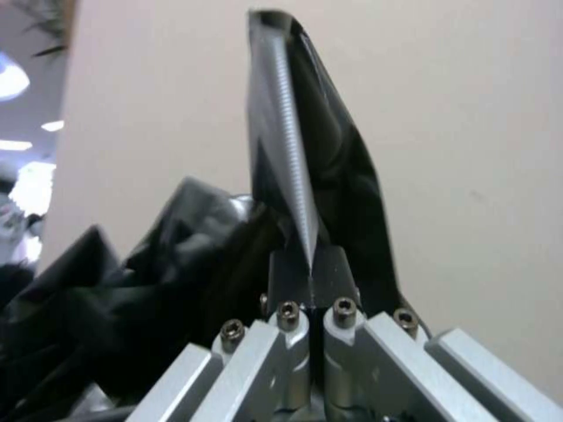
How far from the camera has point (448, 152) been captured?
0.930 ft

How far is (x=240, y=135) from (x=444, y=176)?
0.240 meters

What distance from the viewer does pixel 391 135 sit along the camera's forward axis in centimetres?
30.6

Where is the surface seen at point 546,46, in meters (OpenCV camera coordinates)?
(0.245, -0.115, 0.263)

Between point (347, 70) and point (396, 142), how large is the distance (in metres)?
0.087

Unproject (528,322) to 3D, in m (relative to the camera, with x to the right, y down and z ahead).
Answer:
(0.212, 0.072, 0.244)

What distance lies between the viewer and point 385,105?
0.312m

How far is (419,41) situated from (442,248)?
16.8 centimetres

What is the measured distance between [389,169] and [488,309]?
0.132m

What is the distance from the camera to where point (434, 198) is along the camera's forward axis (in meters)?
0.283

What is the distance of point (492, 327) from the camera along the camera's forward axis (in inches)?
9.96

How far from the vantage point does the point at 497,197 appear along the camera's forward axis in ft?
0.865

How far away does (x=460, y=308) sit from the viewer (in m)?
0.264

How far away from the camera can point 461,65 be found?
28.8 cm

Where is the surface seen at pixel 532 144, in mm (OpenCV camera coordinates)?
(228, -46, 259)

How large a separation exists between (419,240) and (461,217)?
41 millimetres

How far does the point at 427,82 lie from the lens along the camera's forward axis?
0.298m
